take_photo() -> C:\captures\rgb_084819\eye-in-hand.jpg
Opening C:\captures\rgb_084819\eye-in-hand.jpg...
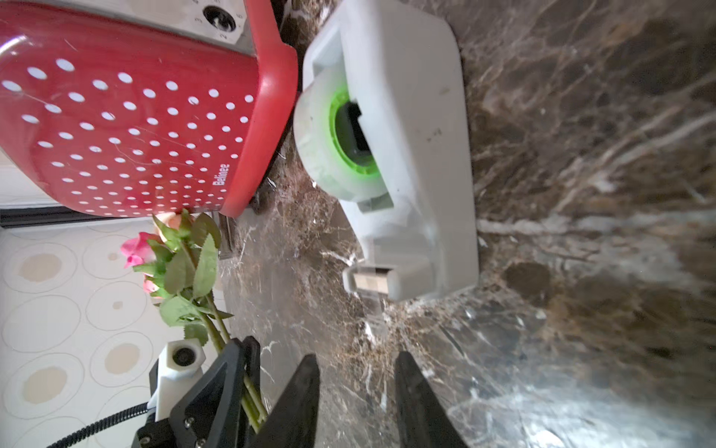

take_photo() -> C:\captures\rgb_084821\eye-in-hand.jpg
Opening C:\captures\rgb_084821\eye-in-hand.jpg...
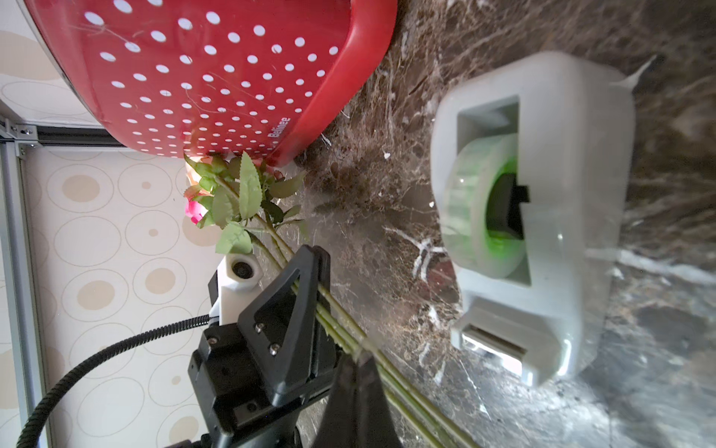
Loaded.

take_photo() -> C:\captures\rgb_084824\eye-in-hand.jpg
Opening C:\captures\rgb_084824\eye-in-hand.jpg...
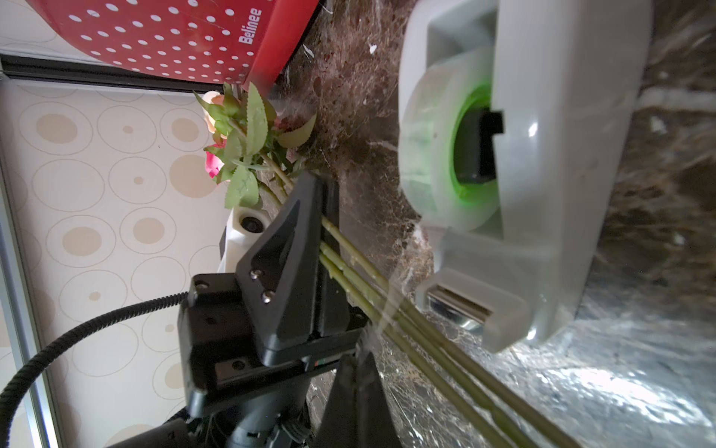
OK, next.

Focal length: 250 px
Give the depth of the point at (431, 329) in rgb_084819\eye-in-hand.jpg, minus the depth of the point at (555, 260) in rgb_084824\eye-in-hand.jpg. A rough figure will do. 6 centimetres
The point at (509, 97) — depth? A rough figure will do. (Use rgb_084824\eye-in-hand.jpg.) 6 centimetres
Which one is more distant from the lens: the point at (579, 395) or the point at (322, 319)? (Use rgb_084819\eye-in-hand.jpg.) the point at (322, 319)
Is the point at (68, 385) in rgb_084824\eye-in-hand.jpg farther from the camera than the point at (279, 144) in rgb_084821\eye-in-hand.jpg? yes
